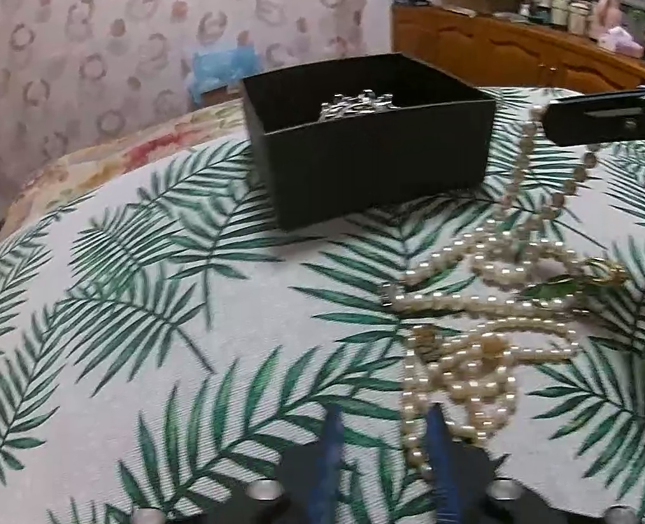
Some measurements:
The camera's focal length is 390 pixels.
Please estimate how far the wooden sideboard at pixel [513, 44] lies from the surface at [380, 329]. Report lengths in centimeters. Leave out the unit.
168
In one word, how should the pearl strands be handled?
gently
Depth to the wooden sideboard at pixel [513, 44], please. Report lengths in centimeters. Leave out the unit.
132
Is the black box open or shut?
open
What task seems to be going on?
The gripper seems to be putting jewelry from the table into the box.
